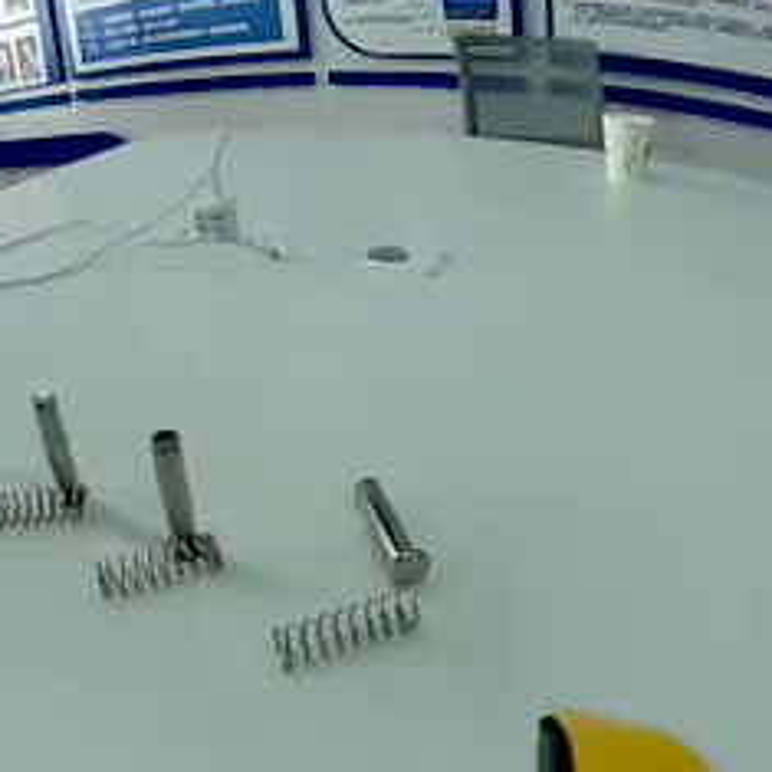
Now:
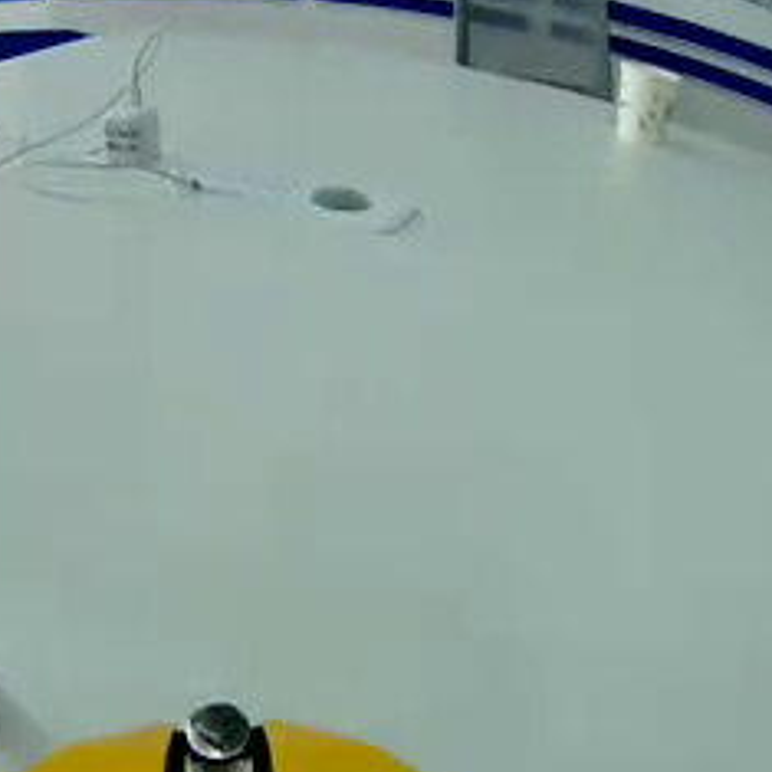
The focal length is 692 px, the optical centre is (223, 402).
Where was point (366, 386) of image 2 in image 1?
[427, 370]
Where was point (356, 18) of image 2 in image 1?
[370, 99]
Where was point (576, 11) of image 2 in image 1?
[570, 68]
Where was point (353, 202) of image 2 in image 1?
[399, 254]
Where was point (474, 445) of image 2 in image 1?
[505, 396]
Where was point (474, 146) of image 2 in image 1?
[487, 203]
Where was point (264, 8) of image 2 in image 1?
[284, 97]
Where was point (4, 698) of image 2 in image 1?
[225, 557]
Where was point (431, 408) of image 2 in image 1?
[473, 379]
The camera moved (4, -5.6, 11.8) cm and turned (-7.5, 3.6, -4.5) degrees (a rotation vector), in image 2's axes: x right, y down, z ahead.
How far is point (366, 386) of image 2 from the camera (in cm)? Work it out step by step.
Match in image 1: (427, 370)
Lens distortion: small
Without the rotation = (427, 370) rotated by (7.5, -3.6, 4.5) degrees = (388, 294)
Shift in y = 294 - 386 = -92 px
Pixels from centre = 294 - 402 = -108 px
Depth = (focal length * move down - pixels from centre * move ahead) / shift = (692 * (-5.6) - (-108) * 11.8) / (-92) = (-3875.2 - (-1274.4)) / (-92) = -2600.8 / (-92) = 28.3 cm
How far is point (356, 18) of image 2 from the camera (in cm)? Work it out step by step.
Match in image 1: (370, 99)
Lens distortion: too large to triangulate
Depth by eye: about 195.3 cm
